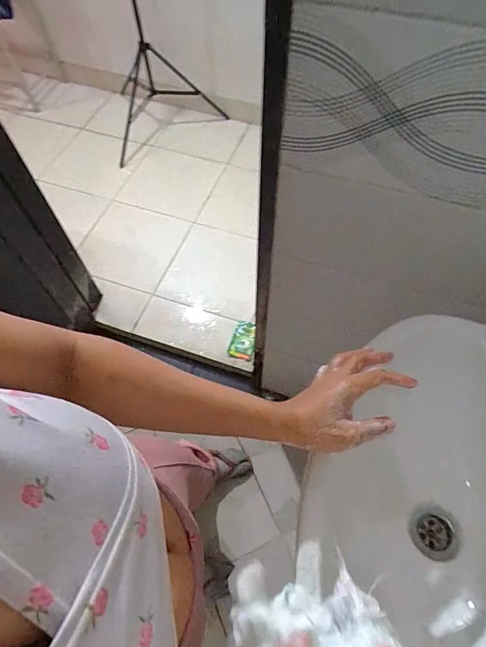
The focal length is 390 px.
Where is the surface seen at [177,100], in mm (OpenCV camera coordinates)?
(-328, -1119, 2001)

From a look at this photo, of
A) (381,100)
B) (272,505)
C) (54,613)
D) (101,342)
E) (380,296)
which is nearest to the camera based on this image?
(54,613)

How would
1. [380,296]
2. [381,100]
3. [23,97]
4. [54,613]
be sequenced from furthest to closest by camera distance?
1. [23,97]
2. [380,296]
3. [381,100]
4. [54,613]

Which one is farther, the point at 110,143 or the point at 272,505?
the point at 110,143

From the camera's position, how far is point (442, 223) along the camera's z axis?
599mm

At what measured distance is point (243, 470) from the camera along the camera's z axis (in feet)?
4.007

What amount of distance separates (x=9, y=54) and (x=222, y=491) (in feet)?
8.325

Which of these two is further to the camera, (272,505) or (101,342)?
(272,505)

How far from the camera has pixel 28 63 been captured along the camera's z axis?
2157mm

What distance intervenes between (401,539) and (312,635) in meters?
0.205

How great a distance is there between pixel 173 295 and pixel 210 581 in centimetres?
99.1

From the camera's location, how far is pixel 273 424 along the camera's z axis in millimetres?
355

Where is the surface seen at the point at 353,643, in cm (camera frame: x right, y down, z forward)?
(8.6, 24.9, 29.0)

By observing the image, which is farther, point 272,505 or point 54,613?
point 272,505

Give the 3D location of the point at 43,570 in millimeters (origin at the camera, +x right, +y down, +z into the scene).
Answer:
(-86, 107, 162)

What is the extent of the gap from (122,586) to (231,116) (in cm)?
227.1

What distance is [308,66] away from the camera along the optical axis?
1.572 ft

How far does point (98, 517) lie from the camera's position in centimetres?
18.8

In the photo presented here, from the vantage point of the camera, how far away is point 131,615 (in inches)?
7.18

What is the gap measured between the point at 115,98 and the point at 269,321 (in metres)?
1.839

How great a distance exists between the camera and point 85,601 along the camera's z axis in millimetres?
166

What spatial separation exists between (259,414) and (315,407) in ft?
0.178

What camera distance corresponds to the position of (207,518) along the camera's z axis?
1.212 meters
